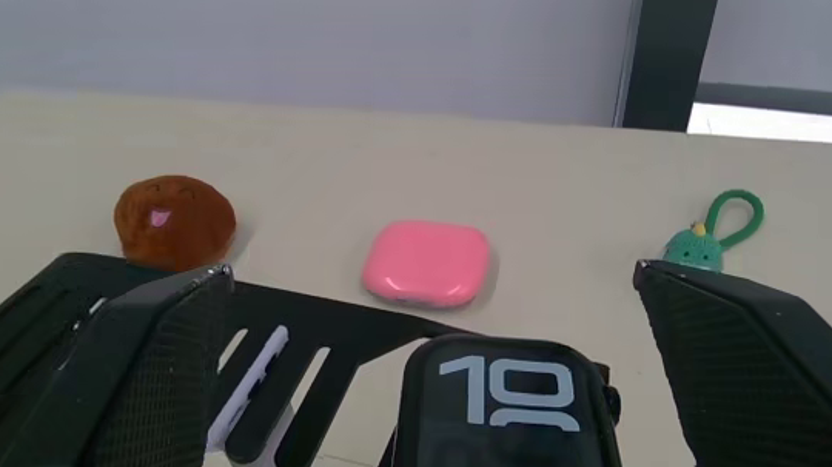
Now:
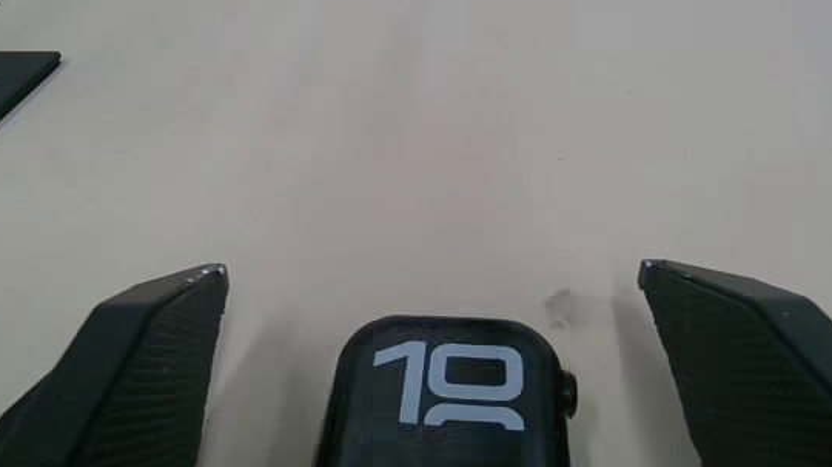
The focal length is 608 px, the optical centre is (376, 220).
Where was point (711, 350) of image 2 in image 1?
on the gripper
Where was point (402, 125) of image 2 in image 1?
out of view
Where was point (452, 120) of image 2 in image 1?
out of view
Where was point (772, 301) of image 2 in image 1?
on the gripper
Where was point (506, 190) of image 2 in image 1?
out of view
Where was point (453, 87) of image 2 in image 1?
out of view
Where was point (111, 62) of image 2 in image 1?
out of view
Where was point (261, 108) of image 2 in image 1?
out of view
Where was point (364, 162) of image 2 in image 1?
out of view
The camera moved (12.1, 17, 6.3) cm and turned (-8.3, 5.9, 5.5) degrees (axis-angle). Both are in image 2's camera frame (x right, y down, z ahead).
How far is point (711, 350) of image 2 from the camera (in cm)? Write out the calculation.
Match in image 1: it moves with the camera, so can't triangulate
Depth ~ 8.2 cm
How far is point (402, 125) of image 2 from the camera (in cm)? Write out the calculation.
Match in image 1: out of view, so can't triangulate
Depth ~ 16.7 cm
